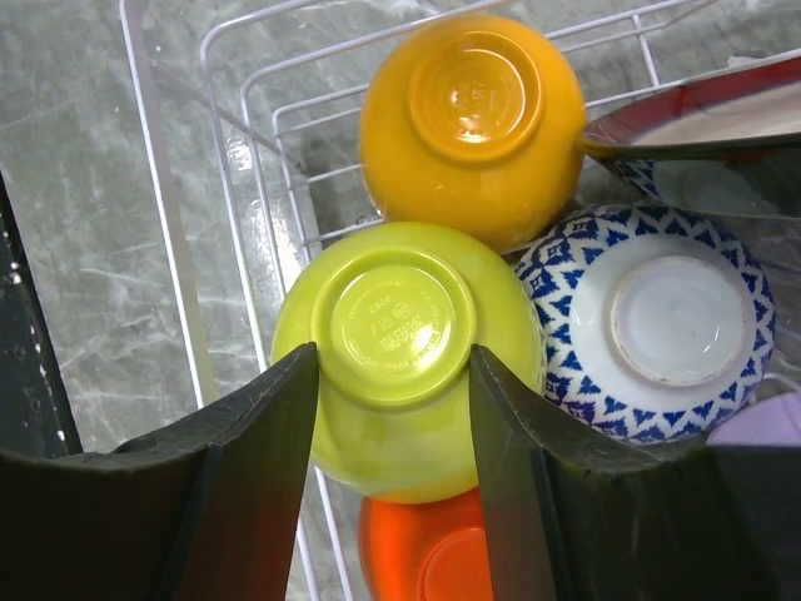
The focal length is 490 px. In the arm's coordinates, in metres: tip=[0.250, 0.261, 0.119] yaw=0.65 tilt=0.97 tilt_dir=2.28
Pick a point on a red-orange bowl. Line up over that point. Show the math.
Red-orange bowl: at (426, 556)
Where the gripper would land: (392, 359)
Offset right in the picture ~ 0.006 m
Offset up in the picture ~ -0.076 m
Picture right, in the arm's axes = (cos(yaw), sin(yaw)) = (cos(0.65), sin(0.65)) = (0.796, 0.605)
Picture up, in the arm's axes = (-sin(yaw), cos(yaw)) = (-0.605, 0.796)
Move = offset right * picture right + offset up * picture up = 0.006 * (0.796, 0.605) + (-0.076) * (-0.605, 0.796) = (0.051, -0.057) m
New position = tip + move = (0.250, 0.261) + (0.051, -0.057) = (0.301, 0.204) m
Distance to move = sqrt(0.051**2 + (-0.057)**2) = 0.076 m
Lined up to begin with (within 0.02 m)? 0.076 >= 0.02, so no
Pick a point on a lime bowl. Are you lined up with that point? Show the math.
Lime bowl: at (413, 438)
Where the gripper would land: (392, 359)
Offset right in the picture ~ 0.005 m
Offset up in the picture ~ -0.025 m
Picture right, in the arm's axes = (cos(yaw), sin(yaw)) = (cos(0.65), sin(0.65)) = (0.796, 0.605)
Picture up, in the arm's axes = (-sin(yaw), cos(yaw)) = (-0.605, 0.796)
Move = offset right * picture right + offset up * picture up = 0.005 * (0.796, 0.605) + (-0.025) * (-0.605, 0.796) = (0.019, -0.017) m
New position = tip + move = (0.250, 0.261) + (0.019, -0.017) = (0.269, 0.244) m
Distance to move = sqrt(0.019**2 + (-0.017)**2) = 0.025 m
Lined up (within 0.02 m)? 0.025 >= 0.02, so no
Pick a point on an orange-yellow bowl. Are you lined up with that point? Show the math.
Orange-yellow bowl: at (474, 125)
Where the gripper would land: (392, 359)
Offset right in the picture ~ 0.026 m
Offset up in the picture ~ 0.087 m
Picture right, in the arm's axes = (cos(yaw), sin(yaw)) = (cos(0.65), sin(0.65)) = (0.796, 0.605)
Picture up, in the arm's axes = (-sin(yaw), cos(yaw)) = (-0.605, 0.796)
Move = offset right * picture right + offset up * picture up = 0.026 * (0.796, 0.605) + 0.087 * (-0.605, 0.796) = (-0.032, 0.085) m
New position = tip + move = (0.250, 0.261) + (-0.032, 0.085) = (0.218, 0.346) m
Distance to move = sqrt((-0.032)**2 + 0.085**2) = 0.091 m
Lined up (within 0.02 m)? 0.091 >= 0.02, so no
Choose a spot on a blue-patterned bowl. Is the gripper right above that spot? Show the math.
Blue-patterned bowl: at (663, 326)
Where the gripper would land: (392, 359)
Offset right in the picture ~ 0.095 m
Offset up in the picture ~ 0.011 m
Picture right, in the arm's axes = (cos(yaw), sin(yaw)) = (cos(0.65), sin(0.65)) = (0.796, 0.605)
Picture up, in the arm's axes = (-sin(yaw), cos(yaw)) = (-0.605, 0.796)
Move = offset right * picture right + offset up * picture up = 0.095 * (0.796, 0.605) + 0.011 * (-0.605, 0.796) = (0.069, 0.066) m
New position = tip + move = (0.250, 0.261) + (0.069, 0.066) = (0.319, 0.327) m
Distance to move = sqrt(0.069**2 + 0.066**2) = 0.095 m
Lined up (within 0.02 m)? 0.095 >= 0.02, so no
